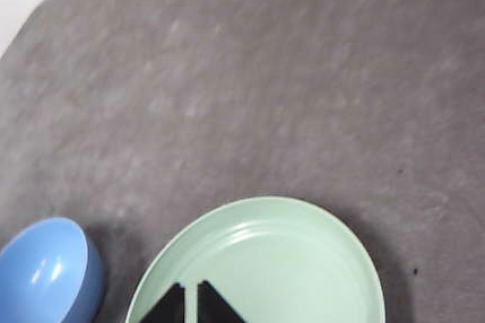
Measured sideways from the fingers, the position of the blue bowl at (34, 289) is 15.3 centimeters to the left.
The forward offset of the green plate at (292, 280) from the gripper's fingertips along the approach axis is 22.1 centimeters.
The green plate is positioned to the gripper's right.
Only counting the approach direction, the blue bowl is forward of the fingertip plane by 32.8 centimeters.
